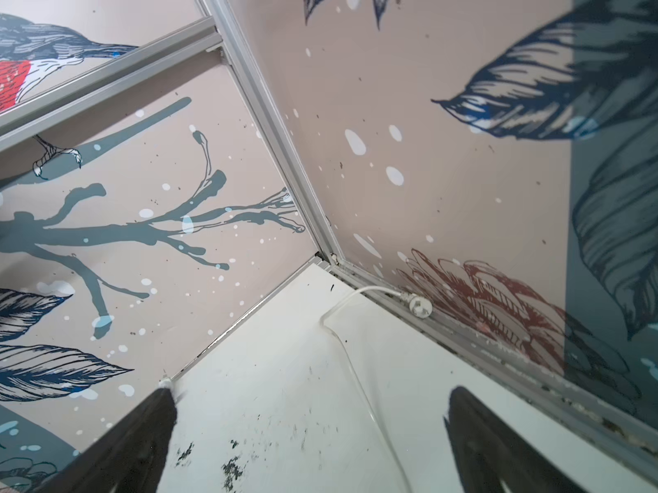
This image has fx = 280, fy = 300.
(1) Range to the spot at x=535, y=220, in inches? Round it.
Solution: About 9 inches.
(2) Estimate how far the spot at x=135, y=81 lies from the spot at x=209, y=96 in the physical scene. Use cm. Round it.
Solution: They're about 11 centimeters apart.
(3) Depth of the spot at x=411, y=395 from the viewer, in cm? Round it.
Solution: The depth is 32 centimeters.
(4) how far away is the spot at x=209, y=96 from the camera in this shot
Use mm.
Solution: Somewhere near 435 millimeters.
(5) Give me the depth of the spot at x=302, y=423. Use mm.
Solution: 345 millimeters, roughly.
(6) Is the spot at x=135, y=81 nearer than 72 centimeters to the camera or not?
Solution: Yes.
